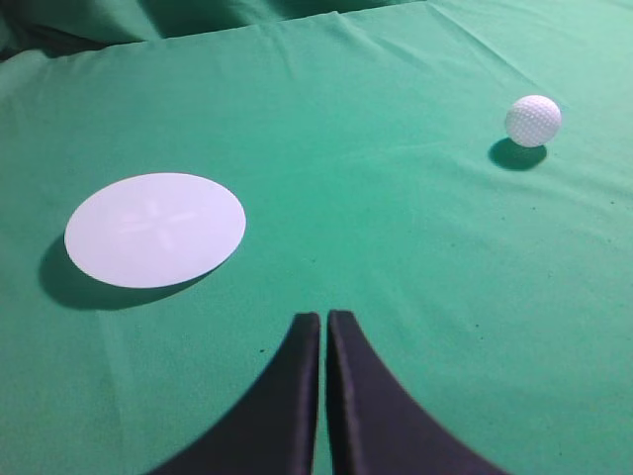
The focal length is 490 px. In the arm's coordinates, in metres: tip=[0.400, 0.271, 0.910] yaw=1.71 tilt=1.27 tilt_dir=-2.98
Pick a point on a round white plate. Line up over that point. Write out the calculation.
Round white plate: pixel (154, 230)
Going straight down, the gripper lands: below the picture
Error right in the picture ≈ -0.124 m
Error up in the picture ≈ 0.183 m
Picture right, in the arm's axes = (cos(yaw), sin(yaw)) = (cos(1.71), sin(1.71)) = (-0.139, 0.990)
Picture up, in the arm's axes = (-sin(yaw), cos(yaw)) = (-0.990, -0.139)
Move = error right * picture right + error up * picture up = -0.124 * (-0.139, 0.990) + 0.183 * (-0.990, -0.139) = (-0.164, -0.148) m
Target = tip + move = (0.400, 0.271) + (-0.164, -0.148) = (0.236, 0.123) m
Distance to move = sqrt((-0.164)^2 + (-0.148)^2) = 0.221 m
Lined up before moving (within 0.02 m)? 0.221 >= 0.02, so no
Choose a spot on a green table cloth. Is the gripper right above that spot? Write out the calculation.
Green table cloth: pixel (478, 252)
Going straight down, the gripper lands: below the picture
Error right in the picture ≈ 0.091 m
Error up in the picture ≈ 0.156 m
Picture right, in the arm's axes = (cos(yaw), sin(yaw)) = (cos(1.71), sin(1.71)) = (-0.139, 0.990)
Picture up, in the arm's axes = (-sin(yaw), cos(yaw)) = (-0.990, -0.139)
Move = error right * picture right + error up * picture up = 0.091 * (-0.139, 0.990) + 0.156 * (-0.990, -0.139) = (-0.167, 0.068) m
Target = tip + move = (0.400, 0.271) + (-0.167, 0.068) = (0.233, 0.339) m
Distance to move = sqrt((-0.167)^2 + 0.068^2) = 0.180 m
Lined up (within 0.02 m)? 0.180 >= 0.02, so no
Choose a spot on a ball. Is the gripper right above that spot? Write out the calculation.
Ball: pixel (532, 119)
Going straight down, the gripper lands: below the picture
Error right in the picture ≈ 0.151 m
Error up in the picture ≈ 0.264 m
Picture right, in the arm's axes = (cos(yaw), sin(yaw)) = (cos(1.71), sin(1.71)) = (-0.139, 0.990)
Picture up, in the arm's axes = (-sin(yaw), cos(yaw)) = (-0.990, -0.139)
Move = error right * picture right + error up * picture up = 0.151 * (-0.139, 0.990) + 0.264 * (-0.990, -0.139) = (-0.282, 0.113) m
Target = tip + move = (0.400, 0.271) + (-0.282, 0.113) = (0.118, 0.384) m
Distance to move = sqrt((-0.282)^2 + 0.113^2) = 0.304 m
Lined up (within 0.02 m)? 0.304 >= 0.02, so no
